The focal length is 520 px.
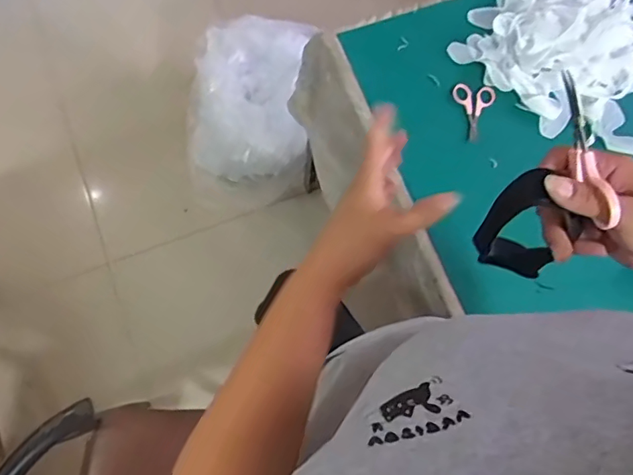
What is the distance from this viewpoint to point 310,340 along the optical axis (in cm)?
37.3

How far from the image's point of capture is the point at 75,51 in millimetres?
1887

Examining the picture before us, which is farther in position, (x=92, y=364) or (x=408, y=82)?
(x=92, y=364)

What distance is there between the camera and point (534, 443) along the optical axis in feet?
0.723

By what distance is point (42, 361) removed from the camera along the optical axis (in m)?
1.546

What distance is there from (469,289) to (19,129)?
1824mm

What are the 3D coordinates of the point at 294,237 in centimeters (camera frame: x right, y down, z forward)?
(-7.6, 0.1, 175.1)

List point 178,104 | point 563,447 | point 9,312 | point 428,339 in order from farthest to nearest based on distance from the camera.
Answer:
point 178,104 → point 9,312 → point 428,339 → point 563,447

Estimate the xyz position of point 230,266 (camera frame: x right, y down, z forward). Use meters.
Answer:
(-0.292, 0.098, 1.725)

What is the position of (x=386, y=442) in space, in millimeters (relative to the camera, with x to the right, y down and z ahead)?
(32, 93, 237)

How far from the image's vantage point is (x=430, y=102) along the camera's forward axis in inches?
36.32

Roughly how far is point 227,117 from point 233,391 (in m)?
1.149

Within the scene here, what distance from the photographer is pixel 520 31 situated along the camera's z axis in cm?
94.1

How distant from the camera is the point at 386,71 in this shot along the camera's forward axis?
3.043 ft

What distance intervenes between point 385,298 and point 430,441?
0.978 metres

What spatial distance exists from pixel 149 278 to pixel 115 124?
2.069ft

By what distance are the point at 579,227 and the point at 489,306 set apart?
450mm

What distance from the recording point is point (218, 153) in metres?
1.479

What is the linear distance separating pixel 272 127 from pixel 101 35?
1016 millimetres

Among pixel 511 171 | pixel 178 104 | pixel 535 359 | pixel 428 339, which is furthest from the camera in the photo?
pixel 178 104

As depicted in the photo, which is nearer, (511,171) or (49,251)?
(511,171)

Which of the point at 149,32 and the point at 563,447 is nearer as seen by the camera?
the point at 563,447

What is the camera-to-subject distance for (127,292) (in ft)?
5.510
